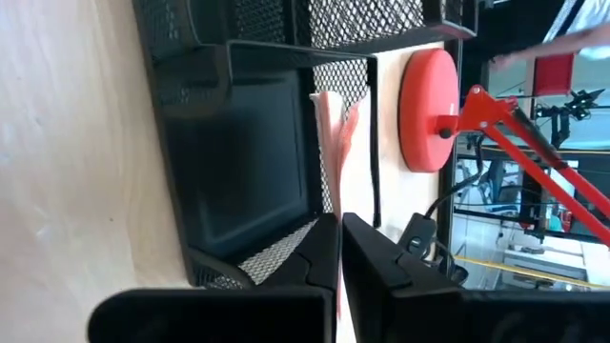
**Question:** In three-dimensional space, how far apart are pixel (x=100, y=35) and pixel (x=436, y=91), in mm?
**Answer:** Looks like 303 mm.

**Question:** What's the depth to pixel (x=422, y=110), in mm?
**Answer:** 319 mm, roughly.

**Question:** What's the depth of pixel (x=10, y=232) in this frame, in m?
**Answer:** Depth: 0.105 m.

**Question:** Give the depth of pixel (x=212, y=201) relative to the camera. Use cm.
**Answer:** Depth: 16.5 cm.

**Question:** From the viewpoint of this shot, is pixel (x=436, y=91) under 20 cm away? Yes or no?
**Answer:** No

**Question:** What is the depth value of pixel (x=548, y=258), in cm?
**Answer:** Looks like 253.4 cm.

